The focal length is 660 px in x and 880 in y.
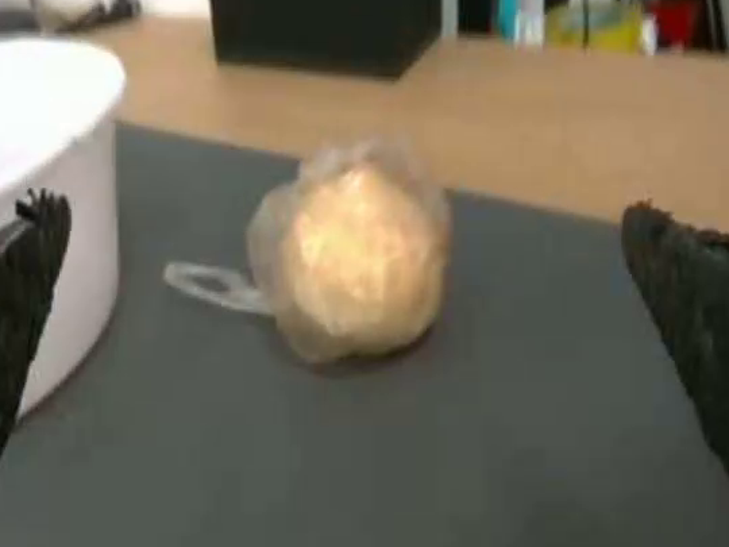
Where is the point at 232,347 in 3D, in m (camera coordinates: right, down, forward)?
(-0.066, 0.028, 0.327)

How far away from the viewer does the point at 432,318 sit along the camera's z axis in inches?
12.19

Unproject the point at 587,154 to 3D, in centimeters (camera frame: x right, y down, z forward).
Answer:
(14.8, -6.0, 45.7)

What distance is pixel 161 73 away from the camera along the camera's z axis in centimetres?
65.2

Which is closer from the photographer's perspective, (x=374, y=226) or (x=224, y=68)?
(x=374, y=226)

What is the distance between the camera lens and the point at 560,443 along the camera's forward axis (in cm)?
27.6

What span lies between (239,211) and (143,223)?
0.211 ft

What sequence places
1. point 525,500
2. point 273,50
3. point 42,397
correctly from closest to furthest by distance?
1. point 525,500
2. point 42,397
3. point 273,50

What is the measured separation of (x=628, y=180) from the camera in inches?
16.88

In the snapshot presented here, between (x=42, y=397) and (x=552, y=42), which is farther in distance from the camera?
(x=552, y=42)

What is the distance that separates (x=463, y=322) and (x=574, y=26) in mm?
687

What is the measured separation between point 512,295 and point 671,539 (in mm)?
123

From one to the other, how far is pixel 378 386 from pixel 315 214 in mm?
65

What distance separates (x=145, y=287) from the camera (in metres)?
0.37

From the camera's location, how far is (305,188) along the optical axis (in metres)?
0.31

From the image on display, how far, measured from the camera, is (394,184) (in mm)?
306

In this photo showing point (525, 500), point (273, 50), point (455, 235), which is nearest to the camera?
point (525, 500)

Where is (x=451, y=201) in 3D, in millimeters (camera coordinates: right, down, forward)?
(53, -33, 417)

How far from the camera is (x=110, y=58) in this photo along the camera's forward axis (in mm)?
350

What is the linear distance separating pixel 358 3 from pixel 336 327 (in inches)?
13.40

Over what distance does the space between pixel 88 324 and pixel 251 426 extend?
0.10 meters

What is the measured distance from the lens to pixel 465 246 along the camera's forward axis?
382 mm

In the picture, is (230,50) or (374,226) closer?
(374,226)
